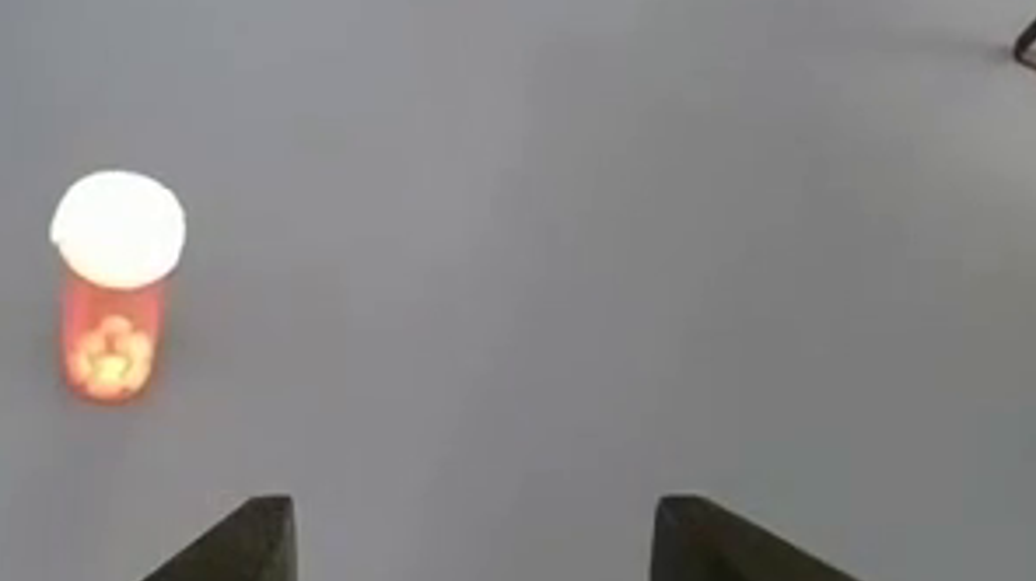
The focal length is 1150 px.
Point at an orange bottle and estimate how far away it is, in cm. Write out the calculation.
Pixel: (117, 218)
Endpoints: (64, 287), (166, 287)
Apparent span = 166 − 64 = 102 px
Actual span ≈ 2.2 cm
Depth = focal length × actual span ÷ apparent span = 1150 × 2.2 ÷ 102 = 24.8 cm
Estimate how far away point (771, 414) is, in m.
0.342
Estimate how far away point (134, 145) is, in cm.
33.6
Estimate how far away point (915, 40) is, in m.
0.467
